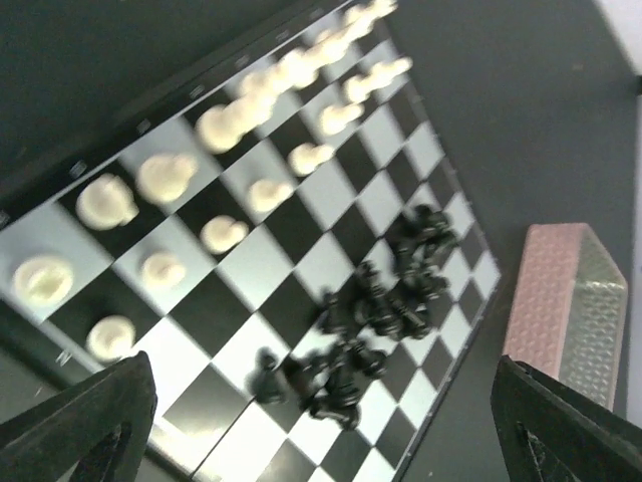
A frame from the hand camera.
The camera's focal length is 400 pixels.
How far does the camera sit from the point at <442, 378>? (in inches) About 11.8 in
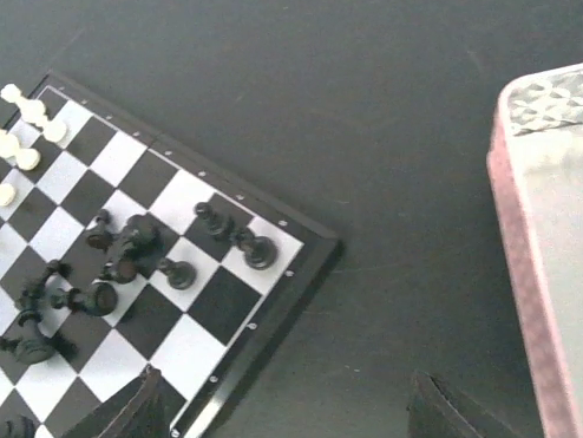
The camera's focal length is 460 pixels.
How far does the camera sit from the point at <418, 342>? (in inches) About 8.4 in
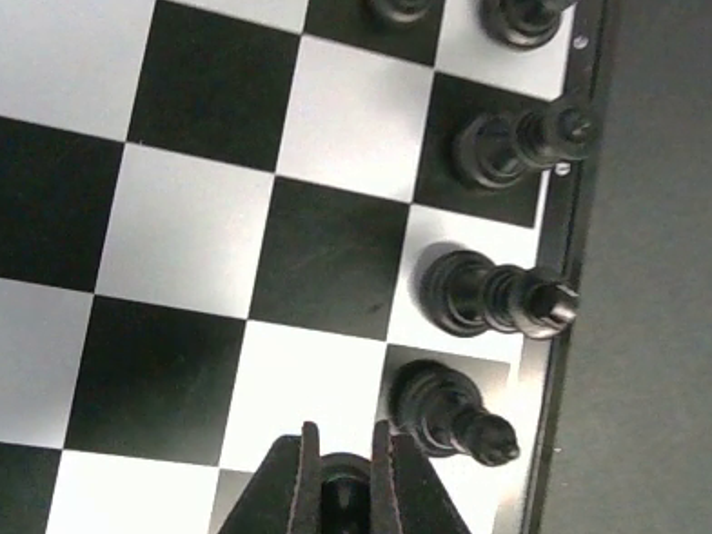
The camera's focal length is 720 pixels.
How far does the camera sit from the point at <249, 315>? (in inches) About 6.0 in
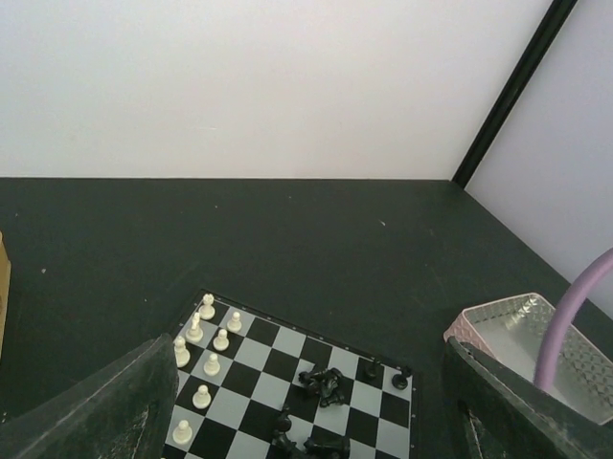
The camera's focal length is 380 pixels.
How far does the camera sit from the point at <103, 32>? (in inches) About 19.4 in
